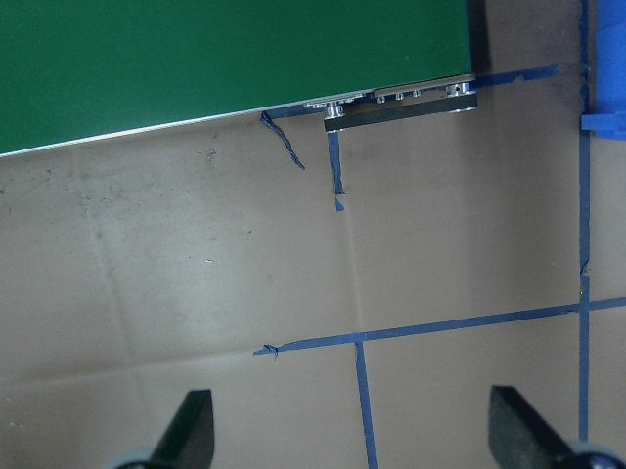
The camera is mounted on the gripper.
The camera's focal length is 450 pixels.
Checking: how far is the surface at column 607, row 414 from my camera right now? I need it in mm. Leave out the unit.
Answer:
507
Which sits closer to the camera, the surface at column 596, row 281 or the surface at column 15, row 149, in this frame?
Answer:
surface at column 15, row 149
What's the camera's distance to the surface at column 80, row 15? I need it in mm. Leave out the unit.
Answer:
347
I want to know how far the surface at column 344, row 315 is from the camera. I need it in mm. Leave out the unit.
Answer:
478
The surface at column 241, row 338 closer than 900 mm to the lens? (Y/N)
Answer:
Y.
